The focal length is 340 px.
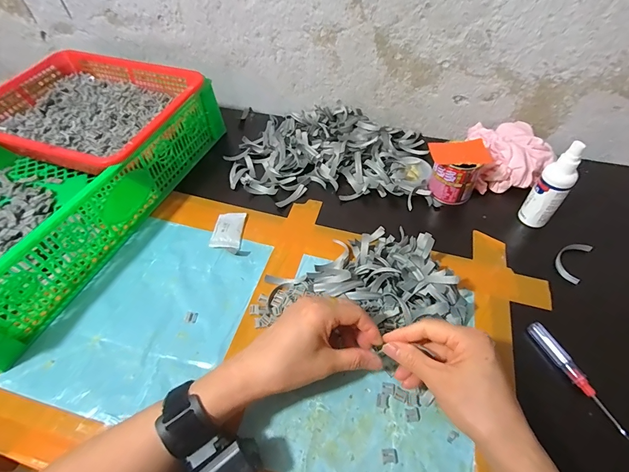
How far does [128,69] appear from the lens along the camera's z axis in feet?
1.975

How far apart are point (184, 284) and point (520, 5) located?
0.570m

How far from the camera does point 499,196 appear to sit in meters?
0.513

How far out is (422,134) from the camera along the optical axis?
2.007ft

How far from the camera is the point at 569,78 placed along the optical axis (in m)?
0.476

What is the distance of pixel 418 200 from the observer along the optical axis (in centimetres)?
51.9

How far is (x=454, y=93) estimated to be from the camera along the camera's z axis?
0.545 metres

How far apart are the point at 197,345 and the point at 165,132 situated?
12.48 inches

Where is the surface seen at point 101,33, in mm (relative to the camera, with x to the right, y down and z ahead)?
(-402, -386, 671)

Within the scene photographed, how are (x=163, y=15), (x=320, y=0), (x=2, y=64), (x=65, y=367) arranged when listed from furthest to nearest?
(x=2, y=64)
(x=163, y=15)
(x=320, y=0)
(x=65, y=367)

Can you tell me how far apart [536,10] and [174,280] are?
0.591 meters

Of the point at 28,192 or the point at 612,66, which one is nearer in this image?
the point at 612,66

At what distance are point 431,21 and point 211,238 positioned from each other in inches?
17.37

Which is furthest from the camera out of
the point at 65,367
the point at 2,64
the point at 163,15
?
the point at 2,64

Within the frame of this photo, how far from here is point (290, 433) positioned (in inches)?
12.92

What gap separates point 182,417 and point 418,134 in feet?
1.823

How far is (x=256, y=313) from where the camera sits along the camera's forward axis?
15.96 inches

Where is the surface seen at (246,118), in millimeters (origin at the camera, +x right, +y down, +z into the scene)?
(-132, -231, 678)

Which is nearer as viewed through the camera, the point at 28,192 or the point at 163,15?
the point at 28,192

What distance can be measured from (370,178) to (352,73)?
192 mm

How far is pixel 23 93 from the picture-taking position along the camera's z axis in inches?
22.81

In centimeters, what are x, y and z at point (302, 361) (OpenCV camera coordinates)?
(-1.0, 10.9, 29.9)

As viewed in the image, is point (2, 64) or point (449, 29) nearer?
point (449, 29)
